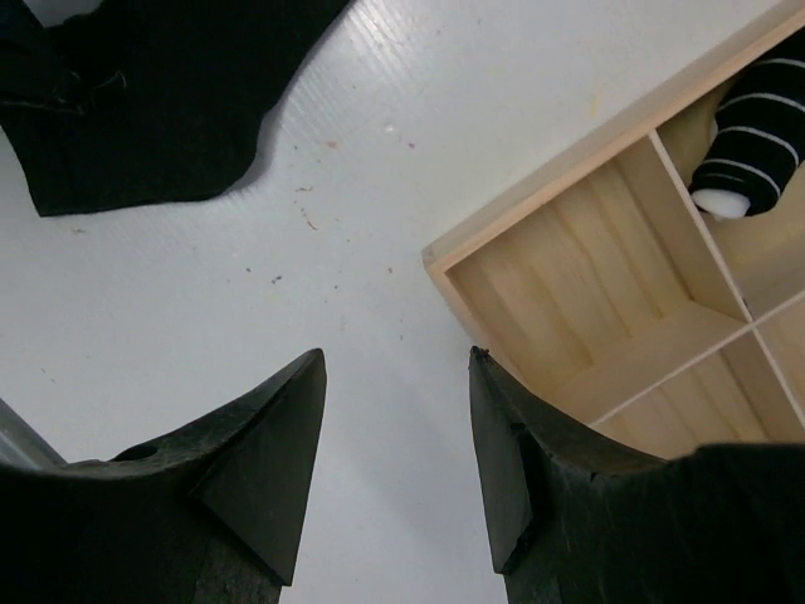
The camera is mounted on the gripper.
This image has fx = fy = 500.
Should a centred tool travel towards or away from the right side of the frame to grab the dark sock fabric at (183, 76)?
away from
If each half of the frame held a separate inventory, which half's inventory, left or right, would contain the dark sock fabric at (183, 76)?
left
